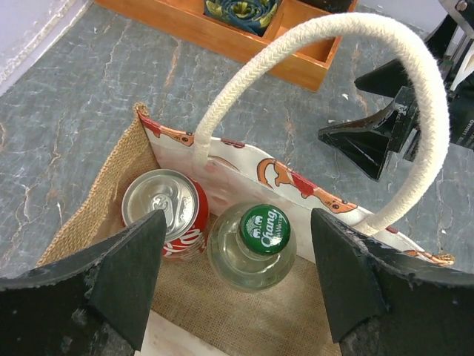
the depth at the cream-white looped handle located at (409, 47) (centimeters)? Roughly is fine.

10 cm

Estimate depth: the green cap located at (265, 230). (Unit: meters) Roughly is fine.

0.15 m

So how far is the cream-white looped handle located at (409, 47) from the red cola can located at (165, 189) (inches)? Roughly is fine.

6 in

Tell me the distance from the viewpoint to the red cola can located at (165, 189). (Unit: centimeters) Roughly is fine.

21 cm

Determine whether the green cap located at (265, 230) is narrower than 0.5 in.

no

